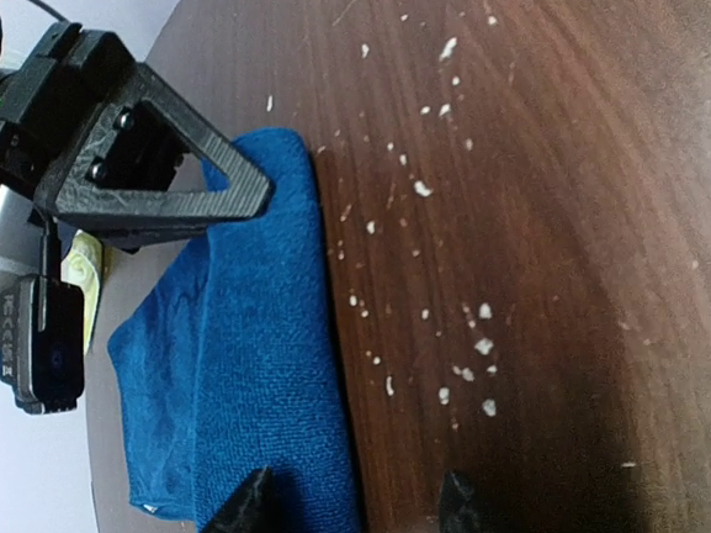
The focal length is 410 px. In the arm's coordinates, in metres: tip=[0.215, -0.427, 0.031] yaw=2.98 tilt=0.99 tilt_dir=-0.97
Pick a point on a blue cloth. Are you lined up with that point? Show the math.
Blue cloth: pixel (223, 359)
Spot straight below the gripper: (407, 478)
Offset right in the picture ≈ -0.039 m
Offset up in the picture ≈ 0.033 m
Picture right, in the arm's axes = (cos(yaw), sin(yaw)) = (cos(2.98), sin(2.98)) = (-0.987, 0.161)
Picture up, in the arm's axes = (-sin(yaw), cos(yaw)) = (-0.161, -0.987)
Move = offset right × picture right + offset up × picture up = -0.039 × (-0.987, 0.161) + 0.033 × (-0.161, -0.987) = (0.033, -0.039) m
New position = tip + move = (0.215, -0.427) + (0.033, -0.039) = (0.248, -0.466) m
Length of the move = √(0.033² + (-0.039)²) = 0.051 m
Lined up (within 0.02 m)? 0.051 ≥ 0.02, so no
